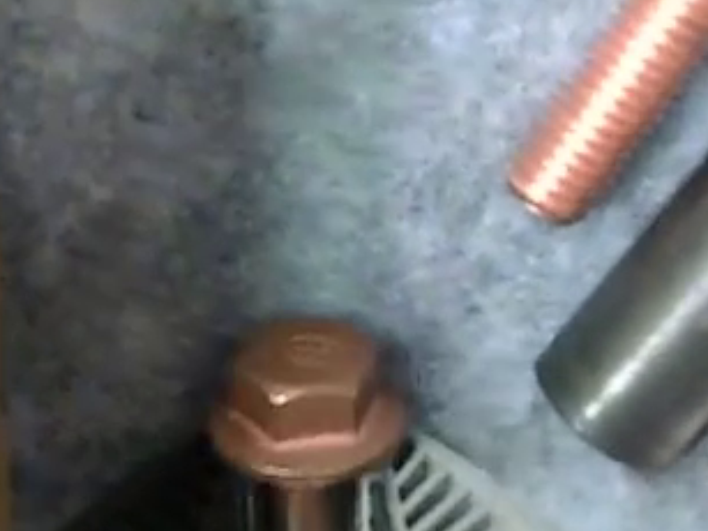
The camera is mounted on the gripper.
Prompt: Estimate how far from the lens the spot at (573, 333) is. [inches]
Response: 4.2in.

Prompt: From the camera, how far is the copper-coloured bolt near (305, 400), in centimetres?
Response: 10.4cm.

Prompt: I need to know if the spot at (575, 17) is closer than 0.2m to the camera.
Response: Yes.

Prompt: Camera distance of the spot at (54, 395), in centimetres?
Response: 11.8cm.

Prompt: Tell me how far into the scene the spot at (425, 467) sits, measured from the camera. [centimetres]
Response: 11.3cm.

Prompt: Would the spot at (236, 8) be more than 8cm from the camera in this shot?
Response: Yes.

